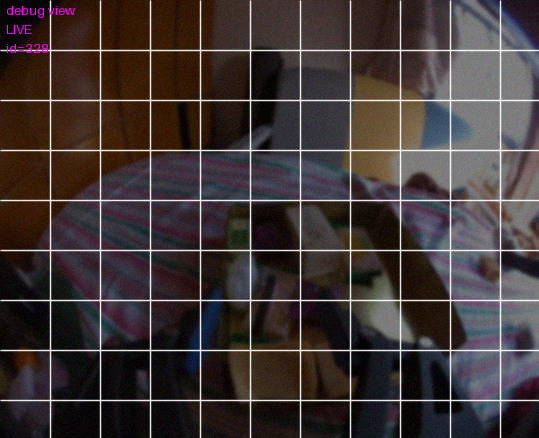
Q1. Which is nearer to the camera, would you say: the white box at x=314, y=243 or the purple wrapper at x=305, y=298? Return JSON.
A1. {"value": "purple wrapper"}

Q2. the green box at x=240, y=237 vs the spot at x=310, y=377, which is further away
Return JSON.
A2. {"value": "green box at x=240, y=237"}

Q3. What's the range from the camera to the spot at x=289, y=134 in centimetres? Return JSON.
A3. {"value_cm": 93.6}

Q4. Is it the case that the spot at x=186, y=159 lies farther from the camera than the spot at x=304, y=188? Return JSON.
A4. {"value": true}

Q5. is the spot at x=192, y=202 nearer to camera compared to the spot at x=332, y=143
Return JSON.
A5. {"value": true}

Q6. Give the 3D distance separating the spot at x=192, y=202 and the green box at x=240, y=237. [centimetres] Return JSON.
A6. {"value_cm": 18.0}

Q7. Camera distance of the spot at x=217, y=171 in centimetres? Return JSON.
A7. {"value_cm": 50.6}

